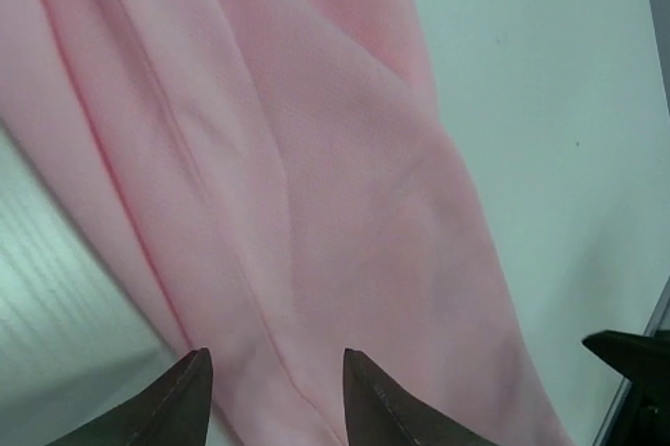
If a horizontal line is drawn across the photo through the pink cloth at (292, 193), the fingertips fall below it.
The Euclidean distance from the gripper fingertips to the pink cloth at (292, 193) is 59 mm.
